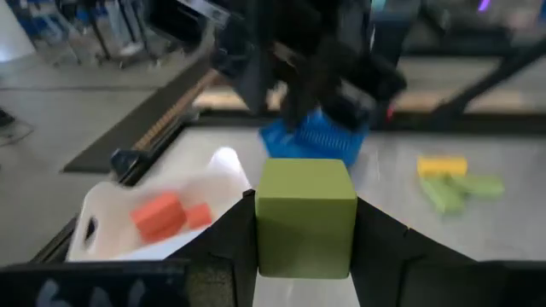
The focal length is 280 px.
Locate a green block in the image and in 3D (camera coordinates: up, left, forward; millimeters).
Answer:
(306, 217), at (-19, -10, 85)

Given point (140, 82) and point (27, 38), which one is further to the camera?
point (27, 38)

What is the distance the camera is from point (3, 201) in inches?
70.08

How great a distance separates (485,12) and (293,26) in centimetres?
90.9

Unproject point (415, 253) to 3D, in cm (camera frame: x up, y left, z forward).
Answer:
(-2.2, -3.1, 6.1)

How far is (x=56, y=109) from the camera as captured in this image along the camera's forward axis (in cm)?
283.3

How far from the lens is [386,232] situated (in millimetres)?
72

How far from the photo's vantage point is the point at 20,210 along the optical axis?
66.90 inches

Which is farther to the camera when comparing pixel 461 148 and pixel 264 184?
pixel 461 148

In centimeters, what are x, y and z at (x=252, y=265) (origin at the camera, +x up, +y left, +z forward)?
(-3.3, 0.7, 8.4)

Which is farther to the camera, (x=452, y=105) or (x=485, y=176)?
(x=452, y=105)

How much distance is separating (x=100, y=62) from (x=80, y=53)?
501 mm

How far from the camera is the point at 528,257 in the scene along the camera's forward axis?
306mm

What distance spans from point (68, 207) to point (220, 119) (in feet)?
5.276

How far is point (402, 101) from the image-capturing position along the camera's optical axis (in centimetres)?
58.6

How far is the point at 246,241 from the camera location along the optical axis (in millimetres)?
74

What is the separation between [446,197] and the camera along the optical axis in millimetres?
375

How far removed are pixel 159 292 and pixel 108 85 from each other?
3801 millimetres
